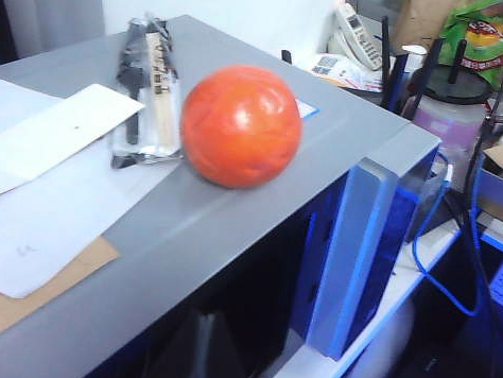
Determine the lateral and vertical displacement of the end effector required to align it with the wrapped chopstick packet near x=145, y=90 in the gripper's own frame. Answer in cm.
left by 7.8 and down by 8.0
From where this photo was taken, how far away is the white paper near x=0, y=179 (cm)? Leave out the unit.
29.2
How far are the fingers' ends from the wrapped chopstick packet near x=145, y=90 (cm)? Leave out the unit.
30.2
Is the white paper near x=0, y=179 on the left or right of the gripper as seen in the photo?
left
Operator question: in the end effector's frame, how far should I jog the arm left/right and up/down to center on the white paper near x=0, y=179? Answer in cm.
left by 14.5 and down by 9.0
